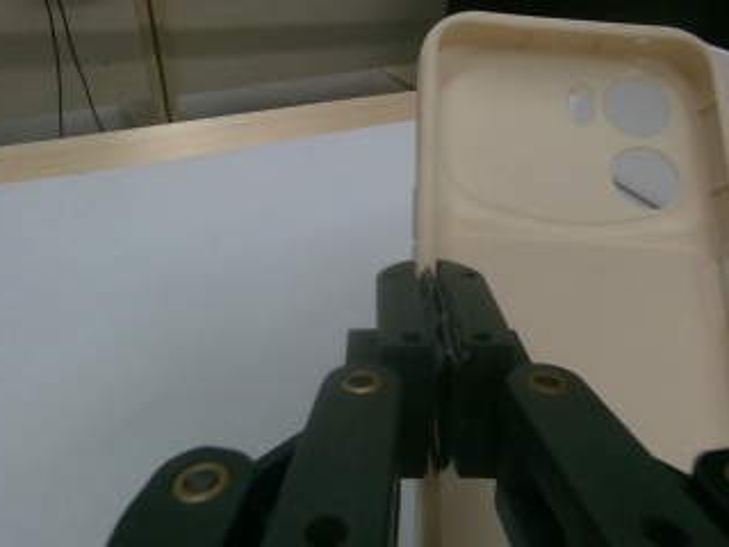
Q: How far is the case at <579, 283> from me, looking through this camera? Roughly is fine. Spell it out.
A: eleven centimetres
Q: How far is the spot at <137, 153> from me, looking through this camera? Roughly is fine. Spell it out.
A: forty centimetres
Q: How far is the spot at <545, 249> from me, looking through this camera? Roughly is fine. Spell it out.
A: twelve centimetres
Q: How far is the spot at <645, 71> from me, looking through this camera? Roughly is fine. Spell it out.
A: thirteen centimetres
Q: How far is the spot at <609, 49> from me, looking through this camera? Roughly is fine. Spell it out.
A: thirteen centimetres
